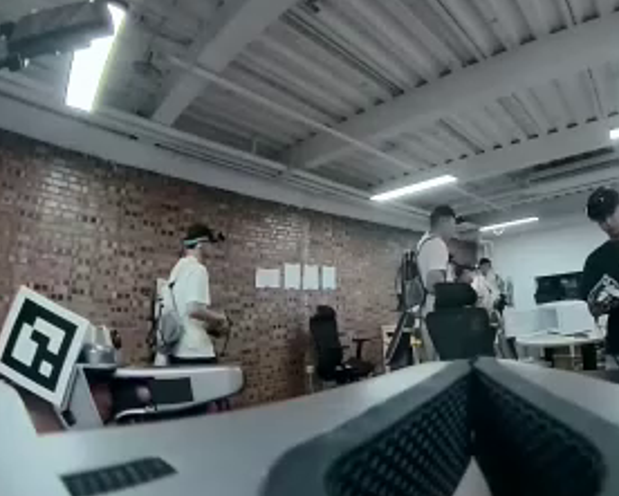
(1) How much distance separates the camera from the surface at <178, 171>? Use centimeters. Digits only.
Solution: 372.5
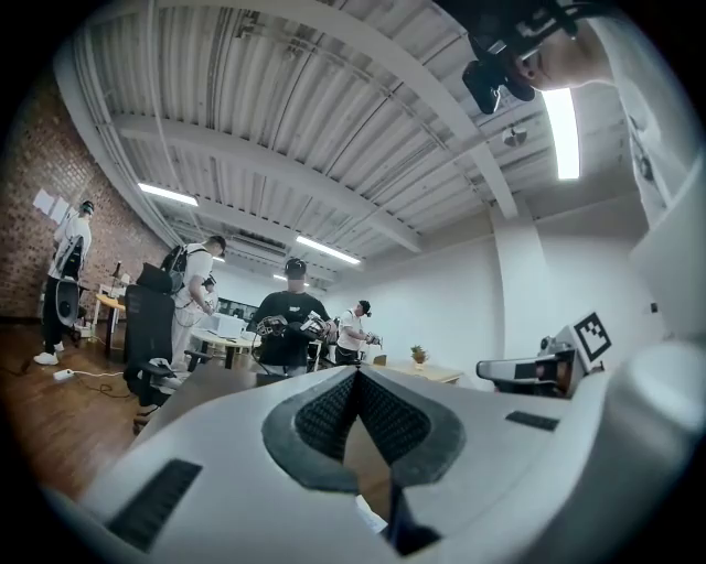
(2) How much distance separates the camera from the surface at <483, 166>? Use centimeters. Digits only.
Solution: 110.1
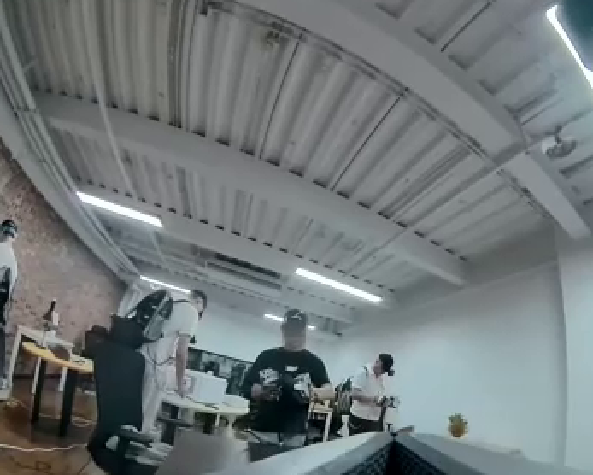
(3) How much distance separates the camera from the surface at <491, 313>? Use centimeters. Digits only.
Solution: 221.9
